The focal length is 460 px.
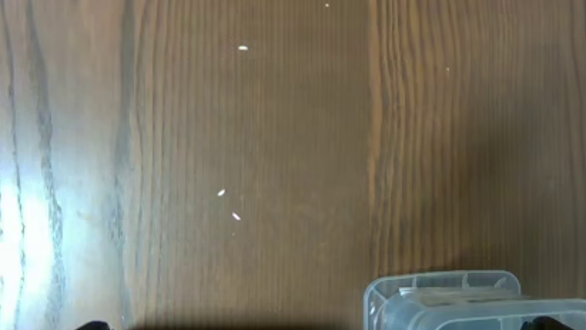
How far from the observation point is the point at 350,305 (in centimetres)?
37.6

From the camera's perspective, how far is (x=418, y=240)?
0.39 m

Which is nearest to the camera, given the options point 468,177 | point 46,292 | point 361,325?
point 46,292

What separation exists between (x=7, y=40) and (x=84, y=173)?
0.11 meters

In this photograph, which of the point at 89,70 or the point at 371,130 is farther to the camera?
the point at 371,130

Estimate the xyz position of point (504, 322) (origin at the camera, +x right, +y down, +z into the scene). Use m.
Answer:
(0.185, 0.138, 0.392)

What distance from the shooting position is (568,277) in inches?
16.21

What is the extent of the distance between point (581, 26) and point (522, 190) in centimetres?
17.1

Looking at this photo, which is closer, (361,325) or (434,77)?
(361,325)

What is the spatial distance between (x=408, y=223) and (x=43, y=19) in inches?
12.78

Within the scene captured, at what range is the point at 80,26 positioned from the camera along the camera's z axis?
13.98 inches

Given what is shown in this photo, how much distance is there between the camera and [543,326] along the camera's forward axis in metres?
0.08

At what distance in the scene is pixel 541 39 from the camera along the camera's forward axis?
0.42 metres

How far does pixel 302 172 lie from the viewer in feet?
1.23

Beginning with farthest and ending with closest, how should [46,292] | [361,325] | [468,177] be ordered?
[468,177]
[361,325]
[46,292]

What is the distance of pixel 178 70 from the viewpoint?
1.198 feet

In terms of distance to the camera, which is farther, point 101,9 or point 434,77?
point 434,77

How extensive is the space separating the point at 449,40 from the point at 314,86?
13.1 cm

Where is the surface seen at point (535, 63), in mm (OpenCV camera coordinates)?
(225, -94, 420)

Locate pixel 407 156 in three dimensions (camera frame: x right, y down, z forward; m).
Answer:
(0.098, -0.007, 0.393)

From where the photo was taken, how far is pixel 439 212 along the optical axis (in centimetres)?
39.4

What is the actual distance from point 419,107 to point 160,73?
215 millimetres

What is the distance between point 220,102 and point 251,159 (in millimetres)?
51
